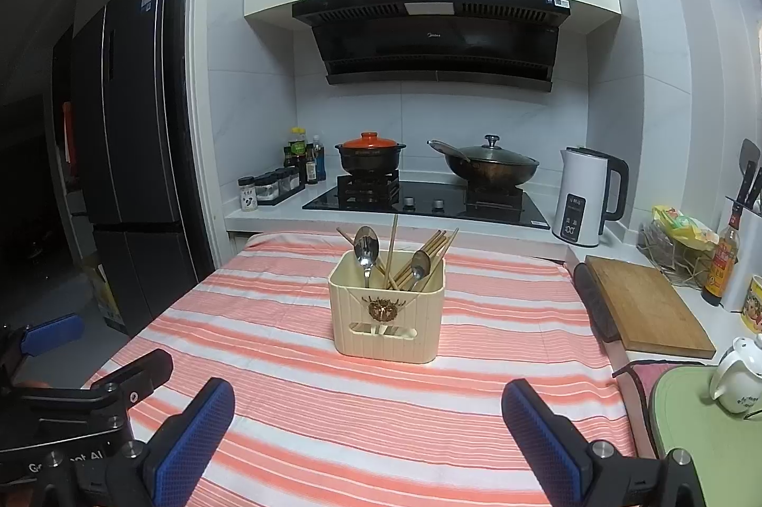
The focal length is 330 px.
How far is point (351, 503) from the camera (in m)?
0.286
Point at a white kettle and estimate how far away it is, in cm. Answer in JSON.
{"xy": [582, 212], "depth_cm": 66.5}
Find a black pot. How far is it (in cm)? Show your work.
Pixel: (359, 160)
Edges: (341, 160), (399, 160)
Size in pixels = 399 - 341 = 58 px
Actual size ≈ 19.9 cm
Distance from the camera = focal length · actual size / size in pixels = 330 · 19.9 / 58 = 113.2 cm
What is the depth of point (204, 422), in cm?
9.0
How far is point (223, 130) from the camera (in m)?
0.902
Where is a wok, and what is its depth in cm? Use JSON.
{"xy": [491, 167], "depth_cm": 85.9}
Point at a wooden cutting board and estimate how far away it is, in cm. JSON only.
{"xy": [626, 291], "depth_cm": 47.1}
